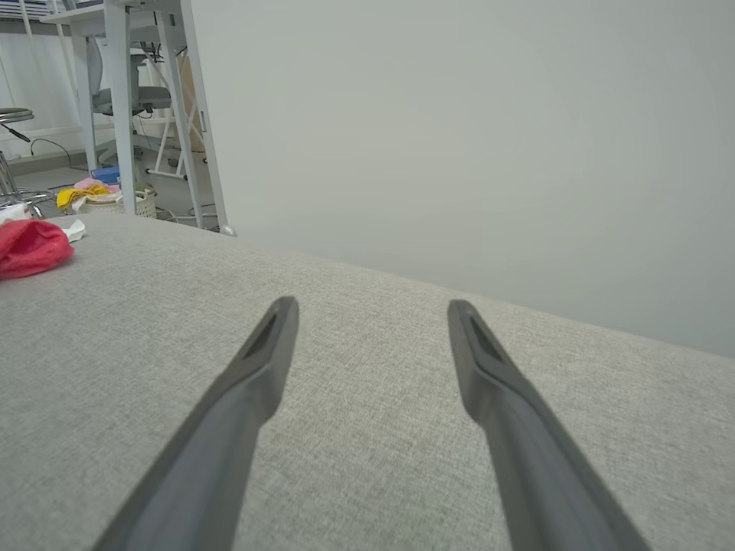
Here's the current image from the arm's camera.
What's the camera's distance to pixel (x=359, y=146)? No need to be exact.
~53 cm
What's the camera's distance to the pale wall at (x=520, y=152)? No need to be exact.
~42 cm
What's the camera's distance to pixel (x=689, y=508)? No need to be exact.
~13 cm
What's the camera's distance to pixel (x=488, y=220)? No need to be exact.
~47 cm
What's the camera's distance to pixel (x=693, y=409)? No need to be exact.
~17 cm
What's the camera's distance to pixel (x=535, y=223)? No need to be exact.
~45 cm
